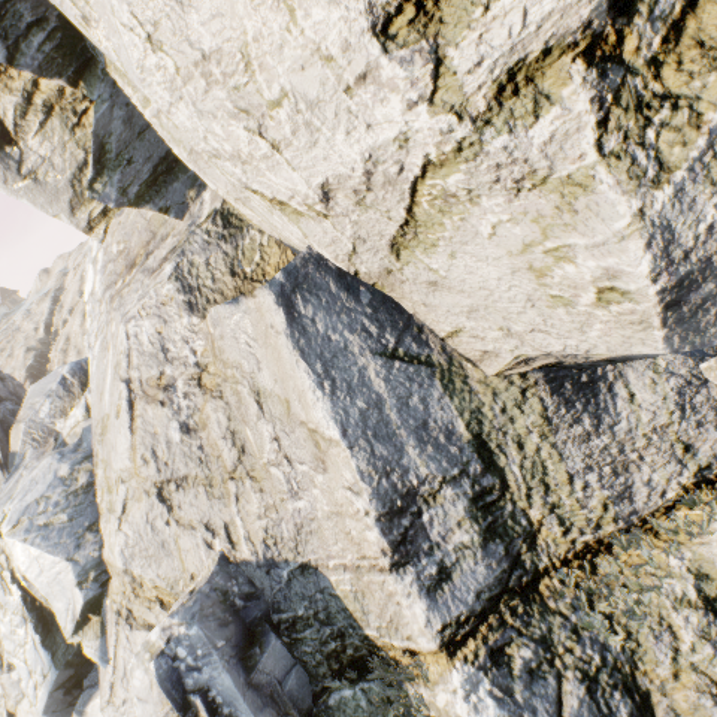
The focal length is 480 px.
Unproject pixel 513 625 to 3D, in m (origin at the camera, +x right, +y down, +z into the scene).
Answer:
(1.86, 3.23, 5.98)

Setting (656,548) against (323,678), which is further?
(323,678)

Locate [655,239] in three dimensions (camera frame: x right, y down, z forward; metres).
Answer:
(2.07, -0.84, 3.39)

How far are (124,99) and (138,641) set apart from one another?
10358 millimetres

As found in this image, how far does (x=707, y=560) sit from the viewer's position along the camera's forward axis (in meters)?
5.30

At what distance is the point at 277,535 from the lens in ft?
25.5

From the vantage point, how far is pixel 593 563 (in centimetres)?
586

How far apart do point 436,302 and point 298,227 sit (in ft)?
7.29

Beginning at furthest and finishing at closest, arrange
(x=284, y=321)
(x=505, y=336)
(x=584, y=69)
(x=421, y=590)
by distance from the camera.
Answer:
1. (x=284, y=321)
2. (x=421, y=590)
3. (x=505, y=336)
4. (x=584, y=69)

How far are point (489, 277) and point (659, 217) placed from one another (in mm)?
1701

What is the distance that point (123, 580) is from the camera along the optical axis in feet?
32.8

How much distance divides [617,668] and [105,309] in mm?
12246

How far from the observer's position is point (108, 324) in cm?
1143

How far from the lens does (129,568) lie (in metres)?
9.69

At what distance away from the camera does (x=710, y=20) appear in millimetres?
2923

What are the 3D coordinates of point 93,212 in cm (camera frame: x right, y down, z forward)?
(-669, -367, 1168)

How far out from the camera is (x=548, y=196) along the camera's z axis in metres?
3.69

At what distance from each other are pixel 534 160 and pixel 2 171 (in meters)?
12.5

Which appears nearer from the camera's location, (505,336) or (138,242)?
(505,336)

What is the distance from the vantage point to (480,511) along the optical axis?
6.09 metres

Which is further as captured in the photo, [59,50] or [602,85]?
[59,50]

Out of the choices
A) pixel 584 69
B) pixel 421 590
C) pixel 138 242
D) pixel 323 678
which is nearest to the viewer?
pixel 584 69

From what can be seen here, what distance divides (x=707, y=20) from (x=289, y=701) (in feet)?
29.3
